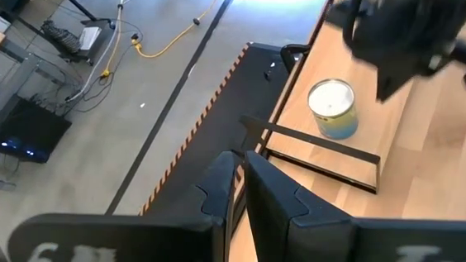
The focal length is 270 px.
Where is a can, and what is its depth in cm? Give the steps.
Location: (331, 93)
Edge pixels: (313, 112), (354, 105)
Size in pixels = sqrt((354 - 313)^2 + (112 - 105)^2) = 42 px
Real size ≈ 6.0 cm
Distance = focal length * real size / size in pixels = 270 * 6.0 / 42 = 38.6 cm
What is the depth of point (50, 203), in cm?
221.8
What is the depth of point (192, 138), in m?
1.792
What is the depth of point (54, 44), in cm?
276.1
